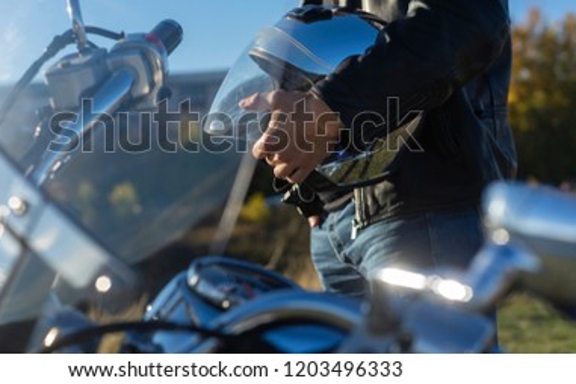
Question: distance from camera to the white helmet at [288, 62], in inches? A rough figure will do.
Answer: 98 inches.

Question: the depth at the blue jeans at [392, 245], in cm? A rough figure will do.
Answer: 287 centimetres.

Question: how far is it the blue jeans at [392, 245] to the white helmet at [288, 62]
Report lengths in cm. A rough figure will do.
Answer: 55 centimetres.

